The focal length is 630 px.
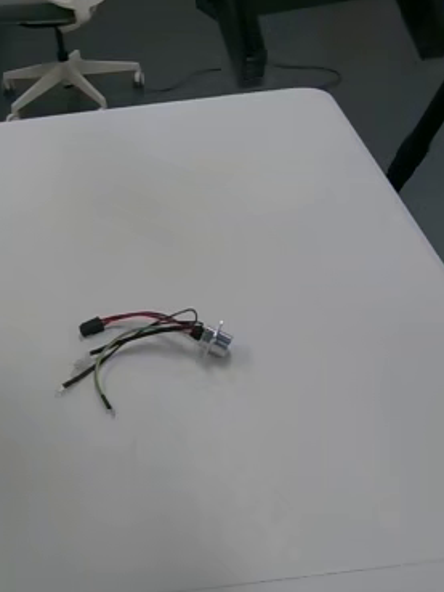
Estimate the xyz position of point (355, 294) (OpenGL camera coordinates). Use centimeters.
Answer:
(15.0, 0.0, -73.9)

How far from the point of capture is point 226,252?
80.5 cm

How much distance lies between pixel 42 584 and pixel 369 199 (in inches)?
25.45

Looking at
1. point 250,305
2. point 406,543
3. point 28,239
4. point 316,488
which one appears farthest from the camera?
point 28,239

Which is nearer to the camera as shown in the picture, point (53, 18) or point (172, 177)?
point (172, 177)

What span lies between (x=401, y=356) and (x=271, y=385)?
0.139 m

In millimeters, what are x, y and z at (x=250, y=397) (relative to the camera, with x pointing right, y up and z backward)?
(28, -100, -621)

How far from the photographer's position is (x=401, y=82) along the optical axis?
306.6 cm

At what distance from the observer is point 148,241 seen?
82.8 cm

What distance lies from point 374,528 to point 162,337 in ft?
0.973

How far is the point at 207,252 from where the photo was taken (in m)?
0.806

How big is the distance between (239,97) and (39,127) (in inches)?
14.11

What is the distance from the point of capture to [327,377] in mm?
641

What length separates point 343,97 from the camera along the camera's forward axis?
2.967 m

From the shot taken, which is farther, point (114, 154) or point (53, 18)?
point (53, 18)

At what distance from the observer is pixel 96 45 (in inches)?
135.56

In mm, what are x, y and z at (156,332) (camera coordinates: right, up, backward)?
(-73, -41, -691)

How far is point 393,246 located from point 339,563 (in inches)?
17.13

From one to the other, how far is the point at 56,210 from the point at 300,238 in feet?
1.123

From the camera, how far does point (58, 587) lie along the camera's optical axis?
469 mm

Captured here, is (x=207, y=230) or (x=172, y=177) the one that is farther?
(x=172, y=177)

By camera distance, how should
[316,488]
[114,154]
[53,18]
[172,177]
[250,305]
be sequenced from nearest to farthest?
[316,488] → [250,305] → [172,177] → [114,154] → [53,18]

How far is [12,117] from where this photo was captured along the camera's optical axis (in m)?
2.797
